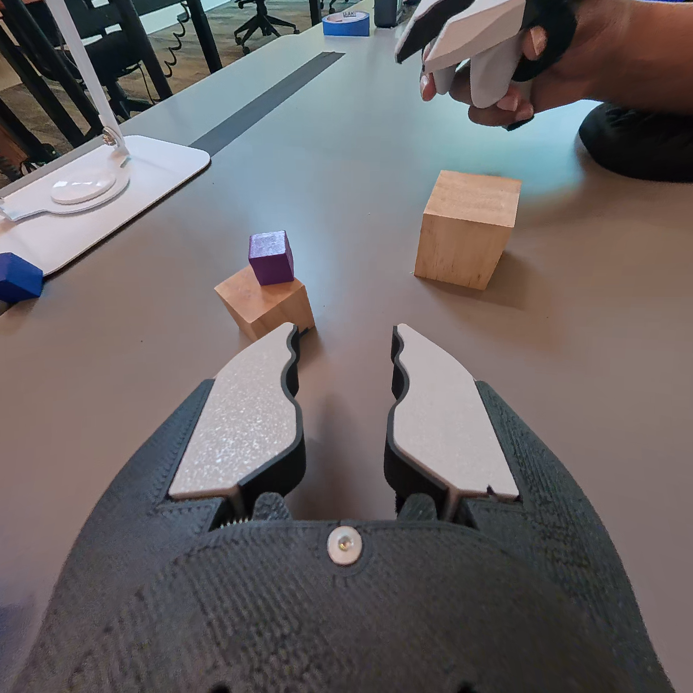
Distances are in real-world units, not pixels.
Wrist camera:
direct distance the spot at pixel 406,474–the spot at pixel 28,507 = 20.1 centimeters
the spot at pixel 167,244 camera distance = 25.7 centimeters
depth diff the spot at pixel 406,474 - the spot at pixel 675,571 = -4.8 centimeters
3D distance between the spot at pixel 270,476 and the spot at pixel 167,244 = 26.5 centimeters
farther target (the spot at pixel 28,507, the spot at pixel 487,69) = the spot at pixel 487,69
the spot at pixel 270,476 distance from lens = 6.7 centimeters
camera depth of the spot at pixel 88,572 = 4.9 centimeters
